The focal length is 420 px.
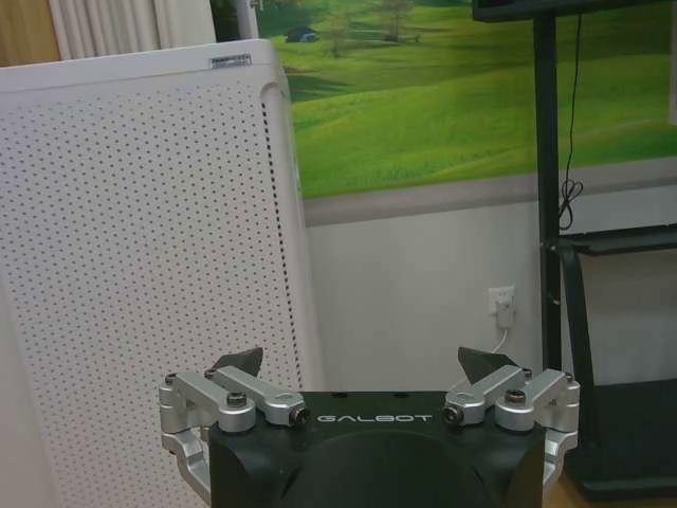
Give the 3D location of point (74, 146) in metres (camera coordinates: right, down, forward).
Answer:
(-0.459, -0.197, 0.715)

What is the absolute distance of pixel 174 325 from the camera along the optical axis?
77.4 centimetres

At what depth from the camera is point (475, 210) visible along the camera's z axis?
127.2 centimetres

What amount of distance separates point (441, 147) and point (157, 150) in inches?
32.37

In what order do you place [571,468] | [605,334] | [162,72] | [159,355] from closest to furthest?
[162,72] → [159,355] → [571,468] → [605,334]

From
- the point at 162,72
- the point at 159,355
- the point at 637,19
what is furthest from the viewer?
the point at 637,19

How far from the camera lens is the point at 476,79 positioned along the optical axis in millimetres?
1204

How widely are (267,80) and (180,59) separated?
0.147 m

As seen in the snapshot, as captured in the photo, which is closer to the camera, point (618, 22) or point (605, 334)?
point (618, 22)

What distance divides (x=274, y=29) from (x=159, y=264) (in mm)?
806

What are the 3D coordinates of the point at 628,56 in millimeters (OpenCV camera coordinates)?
(830, -587, 1189)

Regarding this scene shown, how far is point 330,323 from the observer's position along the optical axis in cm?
134.1

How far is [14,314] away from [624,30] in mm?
1655

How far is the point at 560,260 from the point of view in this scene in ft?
3.842

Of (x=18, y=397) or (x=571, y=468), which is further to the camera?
(x=571, y=468)

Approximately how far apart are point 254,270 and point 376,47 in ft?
2.647

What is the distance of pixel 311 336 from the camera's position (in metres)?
0.829

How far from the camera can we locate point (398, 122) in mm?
1227

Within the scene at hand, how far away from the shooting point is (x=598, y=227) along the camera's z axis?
1278 millimetres

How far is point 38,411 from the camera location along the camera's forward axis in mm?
802

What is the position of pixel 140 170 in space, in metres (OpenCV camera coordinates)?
(-0.349, -0.156, 0.723)

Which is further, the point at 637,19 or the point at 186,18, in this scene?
the point at 637,19

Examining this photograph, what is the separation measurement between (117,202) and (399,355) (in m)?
0.951
